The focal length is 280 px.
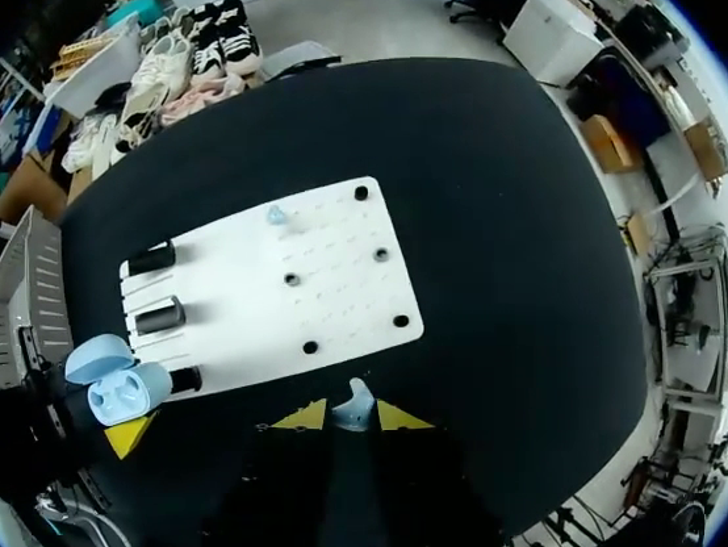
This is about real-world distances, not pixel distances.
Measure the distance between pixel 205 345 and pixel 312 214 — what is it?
6.23 inches

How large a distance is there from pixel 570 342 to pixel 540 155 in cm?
24.5

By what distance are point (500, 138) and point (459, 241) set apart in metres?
0.164

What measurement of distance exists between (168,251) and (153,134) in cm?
57.7

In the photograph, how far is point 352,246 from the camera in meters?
0.247

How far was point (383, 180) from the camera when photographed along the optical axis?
26.8 cm

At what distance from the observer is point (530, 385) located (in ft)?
0.816

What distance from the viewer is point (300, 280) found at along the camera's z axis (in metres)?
0.239

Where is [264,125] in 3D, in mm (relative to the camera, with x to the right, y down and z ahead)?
(-110, -172, 271)

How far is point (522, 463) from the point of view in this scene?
234mm

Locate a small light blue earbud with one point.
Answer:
[351, 403]

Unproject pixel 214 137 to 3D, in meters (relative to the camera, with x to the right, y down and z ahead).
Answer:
(-0.172, -0.165, 0.265)

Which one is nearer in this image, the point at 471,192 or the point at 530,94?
the point at 471,192

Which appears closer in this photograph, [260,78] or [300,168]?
[300,168]

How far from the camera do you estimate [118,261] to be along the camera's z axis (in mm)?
233

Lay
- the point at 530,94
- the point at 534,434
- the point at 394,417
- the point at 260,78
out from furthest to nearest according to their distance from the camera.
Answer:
the point at 260,78 > the point at 530,94 > the point at 534,434 > the point at 394,417

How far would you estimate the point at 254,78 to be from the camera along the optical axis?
574 mm

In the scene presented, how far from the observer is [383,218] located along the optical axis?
0.254 meters
